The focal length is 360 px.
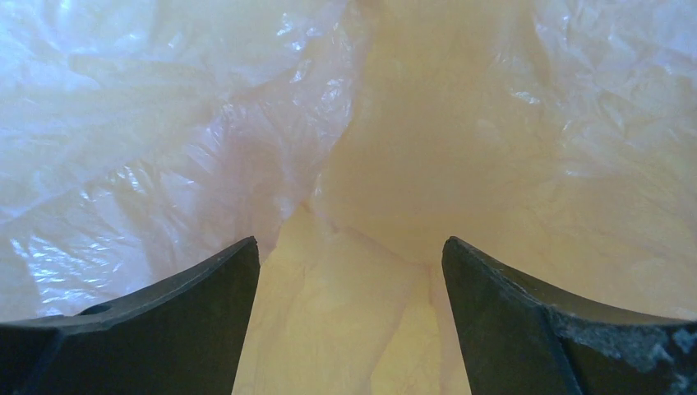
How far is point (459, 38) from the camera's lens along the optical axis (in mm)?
250

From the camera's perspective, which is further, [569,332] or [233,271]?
[233,271]

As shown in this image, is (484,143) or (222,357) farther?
(484,143)

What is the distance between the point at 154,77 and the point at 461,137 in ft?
0.805

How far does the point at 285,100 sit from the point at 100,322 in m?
0.232

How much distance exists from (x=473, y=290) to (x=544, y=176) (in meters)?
0.183

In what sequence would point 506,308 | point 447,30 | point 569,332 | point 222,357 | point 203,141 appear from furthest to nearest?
point 203,141, point 447,30, point 222,357, point 506,308, point 569,332

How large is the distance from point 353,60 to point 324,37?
0.090ft

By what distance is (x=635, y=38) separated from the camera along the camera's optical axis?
235 millimetres

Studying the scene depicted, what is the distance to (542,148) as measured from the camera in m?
0.255

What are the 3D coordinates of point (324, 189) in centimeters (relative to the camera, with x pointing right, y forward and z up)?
(-2.2, 28.7, 1.0)

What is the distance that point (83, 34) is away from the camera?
27.5cm

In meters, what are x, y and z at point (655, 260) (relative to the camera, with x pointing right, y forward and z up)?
(0.224, 0.259, -0.043)

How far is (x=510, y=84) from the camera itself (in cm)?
25.1

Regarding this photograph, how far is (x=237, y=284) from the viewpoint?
122 millimetres

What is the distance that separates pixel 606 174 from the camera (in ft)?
0.829

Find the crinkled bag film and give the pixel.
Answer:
(156,140)

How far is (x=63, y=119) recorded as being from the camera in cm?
28.7
